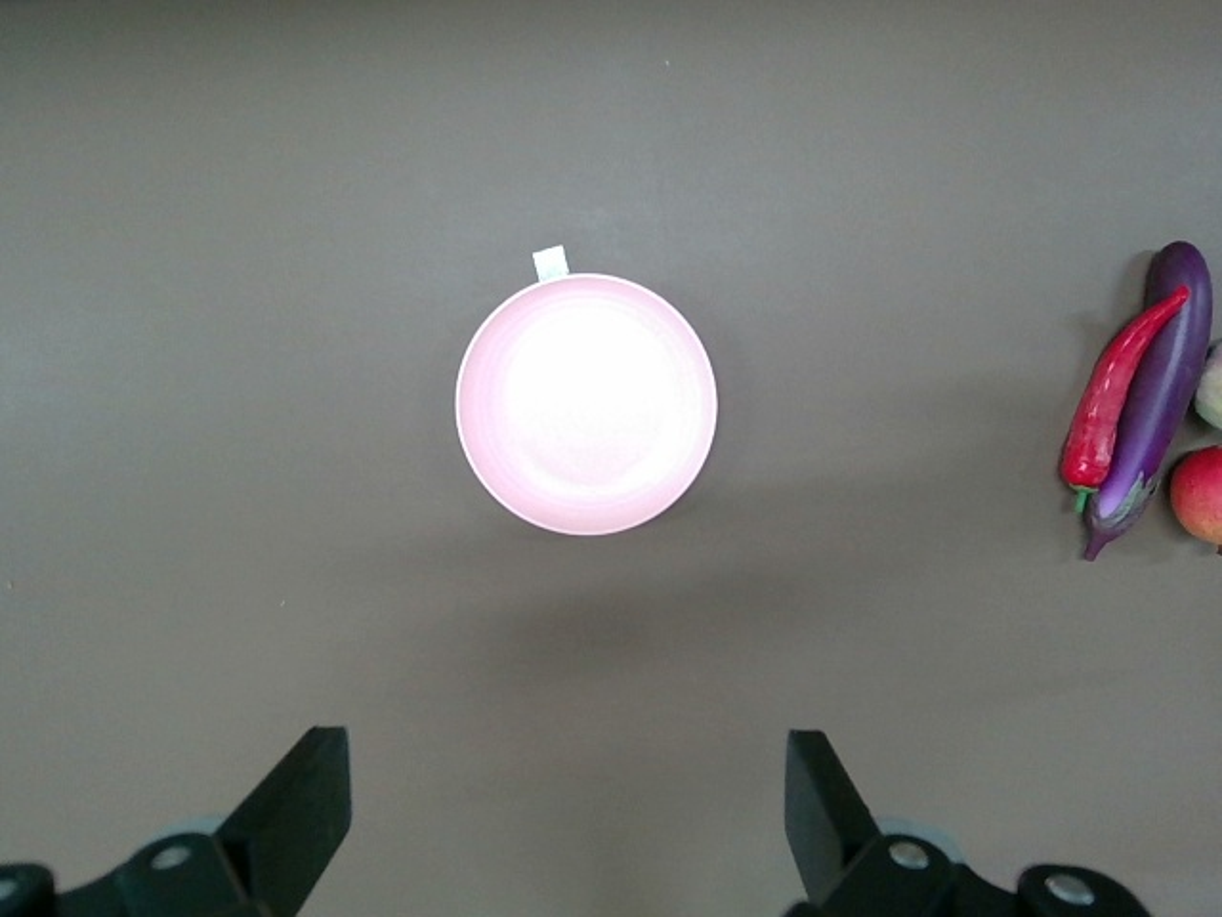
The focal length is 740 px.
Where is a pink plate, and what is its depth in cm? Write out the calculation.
Location: (587, 390)
Endpoints: (457, 404), (715, 404)
Apparent size = 715 − 457 = 258 px
Physical size ≈ 19.7 cm
Distance = focal length × physical size ÷ apparent size = 740 × 19.7 ÷ 258 = 56.5 cm
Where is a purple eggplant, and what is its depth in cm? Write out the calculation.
Location: (1159, 392)
Endpoints: (1120, 536), (1194, 247)
Apparent size = √((1194 − 1120)² + (536 − 247)²) = 298 px
Physical size ≈ 21.9 cm
Distance = focal length × physical size ÷ apparent size = 740 × 21.9 ÷ 298 = 54.4 cm
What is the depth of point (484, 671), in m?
0.62
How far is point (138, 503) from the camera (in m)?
0.59
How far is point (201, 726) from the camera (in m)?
0.62
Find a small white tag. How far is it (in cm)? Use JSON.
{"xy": [548, 262], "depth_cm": 57.0}
